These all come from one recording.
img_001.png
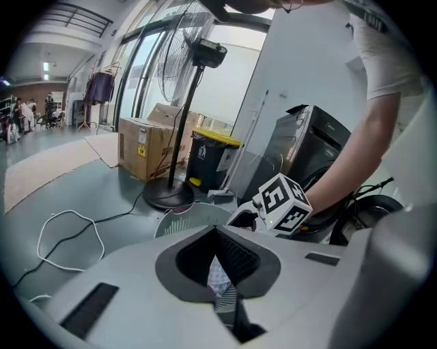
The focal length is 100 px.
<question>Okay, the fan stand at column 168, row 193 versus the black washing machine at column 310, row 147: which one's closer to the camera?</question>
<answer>the black washing machine</answer>
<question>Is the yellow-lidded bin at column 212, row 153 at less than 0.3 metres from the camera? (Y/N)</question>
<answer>N</answer>
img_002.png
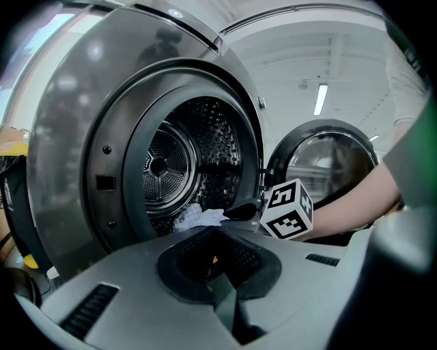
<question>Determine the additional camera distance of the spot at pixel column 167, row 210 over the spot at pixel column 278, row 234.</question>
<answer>0.379 metres</answer>
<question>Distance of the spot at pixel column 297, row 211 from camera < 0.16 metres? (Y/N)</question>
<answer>Y</answer>
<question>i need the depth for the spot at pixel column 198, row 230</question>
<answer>0.096 metres</answer>
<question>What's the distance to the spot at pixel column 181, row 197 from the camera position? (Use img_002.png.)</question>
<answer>0.593 metres</answer>
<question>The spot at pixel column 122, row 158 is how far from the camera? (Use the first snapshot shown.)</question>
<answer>0.753 metres</answer>
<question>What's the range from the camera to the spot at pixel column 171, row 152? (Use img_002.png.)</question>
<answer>0.556 metres</answer>
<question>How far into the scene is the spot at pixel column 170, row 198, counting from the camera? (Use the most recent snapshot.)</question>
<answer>0.556 metres</answer>
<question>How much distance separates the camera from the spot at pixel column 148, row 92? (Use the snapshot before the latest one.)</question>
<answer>1.303 metres</answer>
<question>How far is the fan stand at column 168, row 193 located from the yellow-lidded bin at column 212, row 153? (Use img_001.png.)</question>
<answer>0.436 metres</answer>
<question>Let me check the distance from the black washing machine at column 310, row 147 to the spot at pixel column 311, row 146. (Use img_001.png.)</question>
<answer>0.006 metres</answer>
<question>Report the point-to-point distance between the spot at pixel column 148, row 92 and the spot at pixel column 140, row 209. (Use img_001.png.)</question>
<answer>1.946 metres</answer>
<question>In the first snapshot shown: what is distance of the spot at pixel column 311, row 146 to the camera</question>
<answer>0.321 metres</answer>
